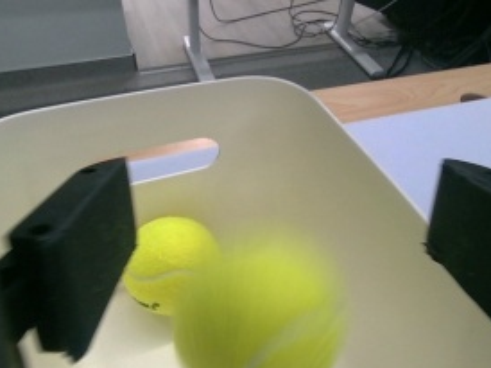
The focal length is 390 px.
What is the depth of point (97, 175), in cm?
9.1
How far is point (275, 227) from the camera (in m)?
0.306
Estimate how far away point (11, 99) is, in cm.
152.6
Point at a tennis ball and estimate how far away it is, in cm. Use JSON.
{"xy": [178, 246], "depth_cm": 24.3}
